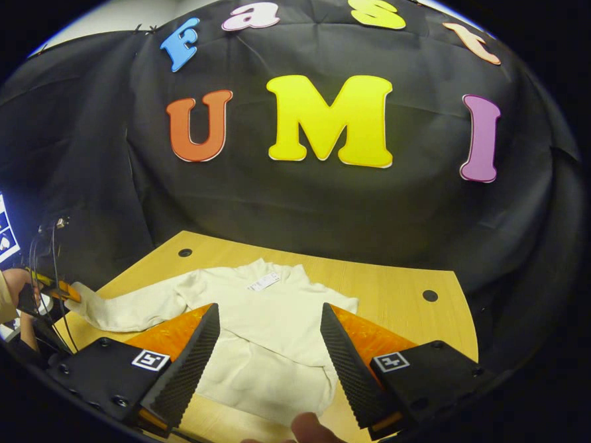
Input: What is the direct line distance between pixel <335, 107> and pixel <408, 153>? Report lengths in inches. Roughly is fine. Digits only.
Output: 10
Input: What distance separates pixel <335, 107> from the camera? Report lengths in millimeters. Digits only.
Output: 511
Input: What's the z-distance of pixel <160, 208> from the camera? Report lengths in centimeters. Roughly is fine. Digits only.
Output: 92
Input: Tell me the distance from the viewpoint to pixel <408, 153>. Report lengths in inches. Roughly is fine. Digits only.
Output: 20
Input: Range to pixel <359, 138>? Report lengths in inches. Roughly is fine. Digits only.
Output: 21
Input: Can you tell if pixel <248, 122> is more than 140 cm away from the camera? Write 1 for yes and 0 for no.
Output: 0
